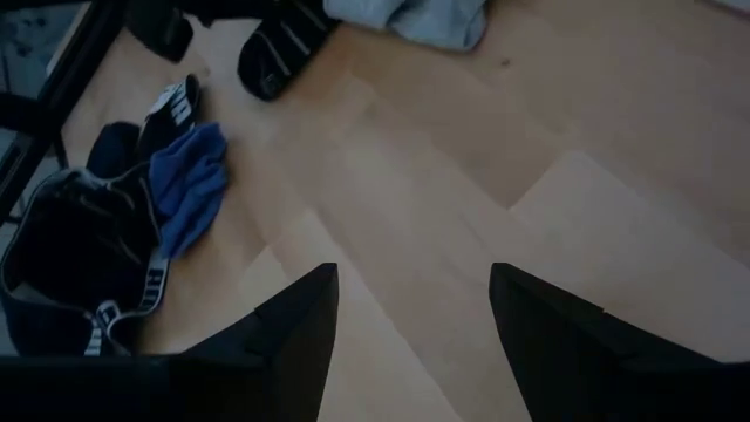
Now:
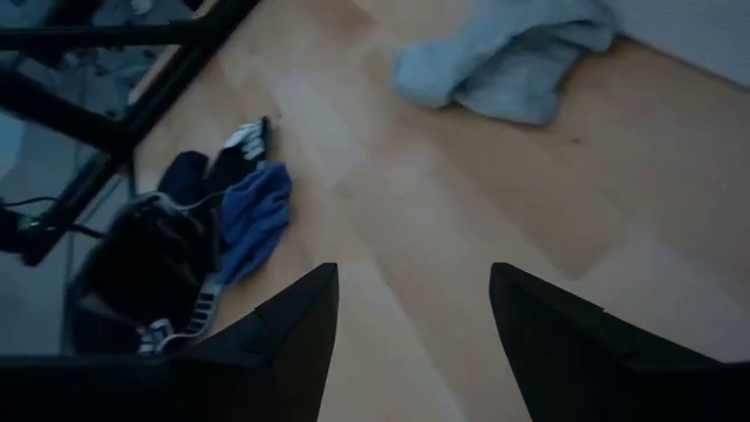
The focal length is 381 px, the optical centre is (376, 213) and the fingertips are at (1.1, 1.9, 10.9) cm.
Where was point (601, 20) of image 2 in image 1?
out of view
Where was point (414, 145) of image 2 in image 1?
[348, 86]
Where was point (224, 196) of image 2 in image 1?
[150, 164]
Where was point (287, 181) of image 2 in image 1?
[222, 141]
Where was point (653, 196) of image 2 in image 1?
[580, 113]
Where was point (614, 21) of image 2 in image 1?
out of view
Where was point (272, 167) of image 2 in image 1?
[202, 127]
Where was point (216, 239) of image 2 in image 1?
[150, 211]
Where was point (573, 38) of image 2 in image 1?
out of view
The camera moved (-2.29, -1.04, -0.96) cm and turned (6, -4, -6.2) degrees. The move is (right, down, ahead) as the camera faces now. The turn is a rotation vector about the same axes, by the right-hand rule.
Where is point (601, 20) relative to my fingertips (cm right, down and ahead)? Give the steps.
Same point in image 1: out of view, so can't triangulate
Estimated depth ≈ 22.3 cm
Right of the camera ≈ 13.3 cm
Down from the camera ≈ -11.4 cm
Offset = (right, down, depth) - fingertips = (13.3, -11.4, 22.3) - (1.1, 1.9, 10.9) = (12.2, -13.3, 11.4) cm
Between the fingers? no
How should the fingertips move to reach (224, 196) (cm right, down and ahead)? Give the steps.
Same point in image 1: (150, 164)
Lens distortion: small
With the camera's turn undone = (150, 164) rotated by (-6, 4, 6.2) degrees = (191, 184)
Shift in x = 191 - 224 = -33 px
Pixels from centre = 191 - 376 = -185 px
Depth = (focal length · move right - pixels from centre · move ahead) / shift = (381 · (-2.29) - (-185) · (-0.96)) / (-33) = (-872.49 - 177.6) / (-33) = -1050.09 / (-33) = 31.8 cm
Right of the camera = (x - centre x) · depth / focal length = (224 - 376) · 31.8 / 381 = -12.7 cm
Down from the camera = (y - centre y) · depth / focal length = (196 - 213) · 31.8 / 381 = -1.4 cm
Offset = (right, down, depth) - fingertips = (-12.7, -1.4, 31.8) - (1.1, 1.9, 10.9) = (-13.8, -3.3, 20.9) cm
Between the fingers? no
